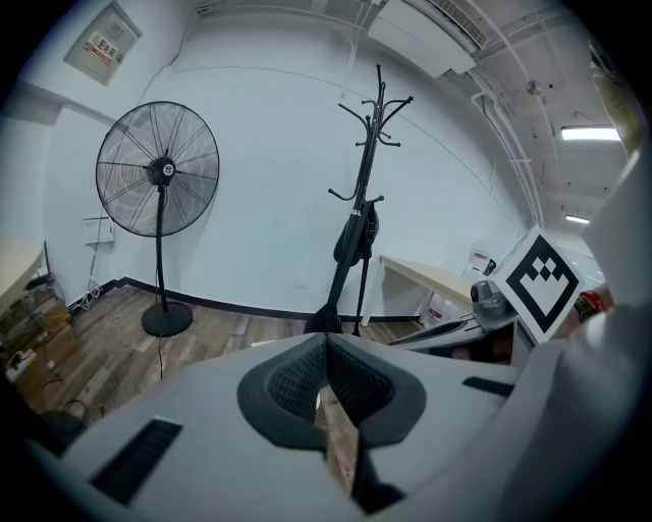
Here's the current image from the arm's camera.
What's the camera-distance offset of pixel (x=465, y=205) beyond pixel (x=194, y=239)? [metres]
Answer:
About 0.56 m
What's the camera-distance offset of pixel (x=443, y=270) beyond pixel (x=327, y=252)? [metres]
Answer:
About 0.29 m
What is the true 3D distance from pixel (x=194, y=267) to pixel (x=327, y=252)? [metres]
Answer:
About 1.16 m
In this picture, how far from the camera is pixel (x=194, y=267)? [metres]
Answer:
About 1.08 m
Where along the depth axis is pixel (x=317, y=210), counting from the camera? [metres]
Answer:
About 1.21 m
